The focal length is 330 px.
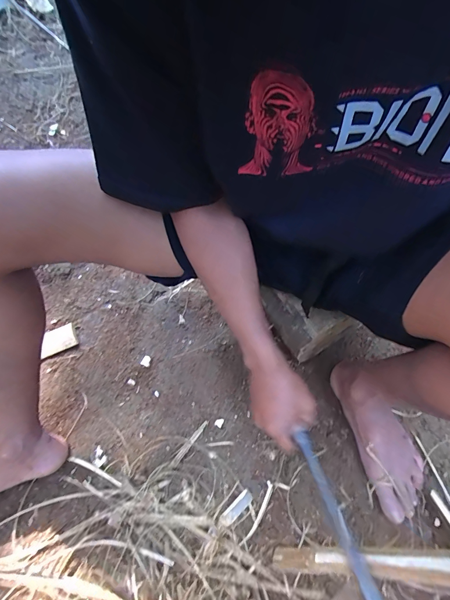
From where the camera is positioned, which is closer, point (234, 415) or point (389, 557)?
point (389, 557)

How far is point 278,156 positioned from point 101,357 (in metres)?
0.524

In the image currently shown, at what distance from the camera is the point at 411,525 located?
0.483m

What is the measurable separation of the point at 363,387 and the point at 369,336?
0.178 metres

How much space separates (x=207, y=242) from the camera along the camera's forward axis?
361 millimetres

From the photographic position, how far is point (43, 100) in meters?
0.899

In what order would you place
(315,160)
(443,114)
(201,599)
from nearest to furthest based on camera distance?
(443,114), (315,160), (201,599)

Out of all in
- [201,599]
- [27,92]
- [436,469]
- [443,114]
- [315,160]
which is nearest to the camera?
[443,114]

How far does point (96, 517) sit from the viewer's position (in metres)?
0.522

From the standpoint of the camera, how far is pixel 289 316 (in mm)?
546

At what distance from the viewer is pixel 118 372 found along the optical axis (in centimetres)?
61.7

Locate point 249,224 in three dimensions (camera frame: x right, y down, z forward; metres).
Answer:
(0.028, -0.087, 0.377)

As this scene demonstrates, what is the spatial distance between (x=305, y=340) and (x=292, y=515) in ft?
0.894

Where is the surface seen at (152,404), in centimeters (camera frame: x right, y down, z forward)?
(-13.1, 18.7, 58.7)

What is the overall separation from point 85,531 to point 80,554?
0.031 m

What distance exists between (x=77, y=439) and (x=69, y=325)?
21.4cm

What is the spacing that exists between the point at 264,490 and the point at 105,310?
1.456 feet

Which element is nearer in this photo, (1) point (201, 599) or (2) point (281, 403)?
(2) point (281, 403)

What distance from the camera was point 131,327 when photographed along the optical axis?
0.657 meters

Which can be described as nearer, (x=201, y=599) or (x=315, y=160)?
(x=315, y=160)

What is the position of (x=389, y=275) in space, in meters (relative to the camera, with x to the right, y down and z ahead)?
(0.168, -0.025, 0.336)

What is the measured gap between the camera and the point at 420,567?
310 millimetres

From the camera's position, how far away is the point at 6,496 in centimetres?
53.3
